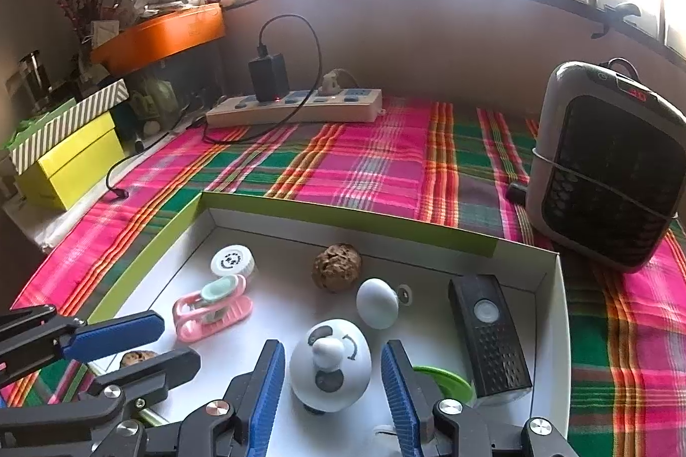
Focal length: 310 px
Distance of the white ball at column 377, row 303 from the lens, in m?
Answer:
0.148 meters.
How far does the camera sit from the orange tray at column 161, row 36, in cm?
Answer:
33.0 centimeters.
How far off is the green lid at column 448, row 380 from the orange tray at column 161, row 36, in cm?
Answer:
56.3 centimeters.
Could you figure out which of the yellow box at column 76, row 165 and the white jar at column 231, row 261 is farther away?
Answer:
The yellow box.
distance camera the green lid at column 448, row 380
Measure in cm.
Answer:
10.8 centimeters.
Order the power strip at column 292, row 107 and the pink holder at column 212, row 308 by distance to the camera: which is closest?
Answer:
The pink holder.
